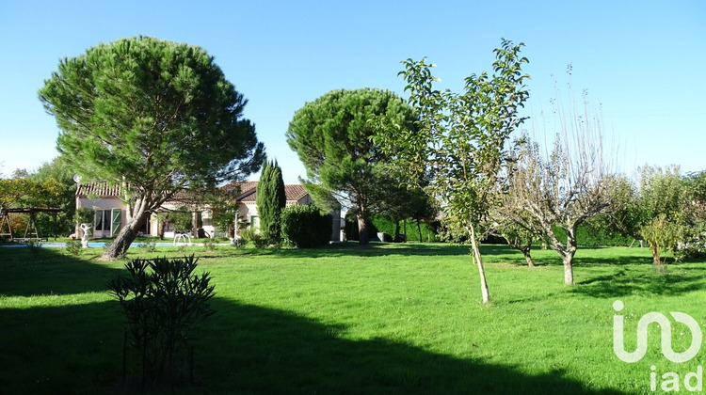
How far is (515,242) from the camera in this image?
15000mm

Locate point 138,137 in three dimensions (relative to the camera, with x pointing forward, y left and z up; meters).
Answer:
(14.81, 7.17, 2.00)

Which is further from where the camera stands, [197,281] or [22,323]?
[22,323]

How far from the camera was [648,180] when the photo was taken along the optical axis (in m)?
17.1

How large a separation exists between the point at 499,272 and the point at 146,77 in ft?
43.5

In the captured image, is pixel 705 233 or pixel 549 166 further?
pixel 705 233

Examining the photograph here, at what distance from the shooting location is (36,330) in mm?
5539

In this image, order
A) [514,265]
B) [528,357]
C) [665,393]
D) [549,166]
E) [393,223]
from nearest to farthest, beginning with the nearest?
[665,393] → [528,357] → [549,166] → [514,265] → [393,223]

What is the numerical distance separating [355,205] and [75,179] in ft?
47.6

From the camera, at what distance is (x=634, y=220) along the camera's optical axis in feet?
52.3

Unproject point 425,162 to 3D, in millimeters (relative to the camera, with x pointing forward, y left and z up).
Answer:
(7996, -1301, 638)

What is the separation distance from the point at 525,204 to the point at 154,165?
12467mm

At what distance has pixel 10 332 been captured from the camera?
17.8ft

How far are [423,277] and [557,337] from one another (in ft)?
18.3

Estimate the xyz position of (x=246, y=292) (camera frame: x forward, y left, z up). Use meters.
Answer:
(8.78, 2.12, -1.88)

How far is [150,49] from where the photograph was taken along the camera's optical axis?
15.4m

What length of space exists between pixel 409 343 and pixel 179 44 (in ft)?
48.6

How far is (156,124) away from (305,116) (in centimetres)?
916

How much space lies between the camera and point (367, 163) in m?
23.0

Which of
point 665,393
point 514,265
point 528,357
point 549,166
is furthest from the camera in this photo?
point 514,265

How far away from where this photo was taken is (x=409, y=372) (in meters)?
4.23

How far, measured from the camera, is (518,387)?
12.8ft

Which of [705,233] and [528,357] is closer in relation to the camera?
[528,357]
